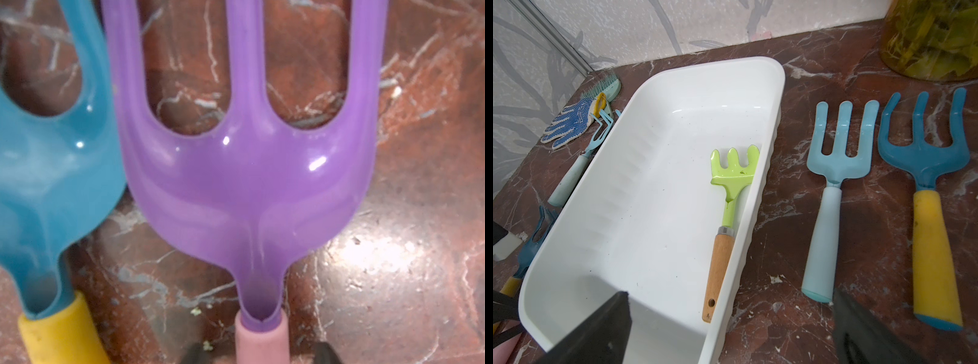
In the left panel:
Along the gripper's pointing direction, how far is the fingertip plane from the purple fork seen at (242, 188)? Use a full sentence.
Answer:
The approach depth from the fingertips to the purple fork seen at (242, 188) is about 5 mm.
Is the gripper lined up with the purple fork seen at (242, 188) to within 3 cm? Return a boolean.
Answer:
False
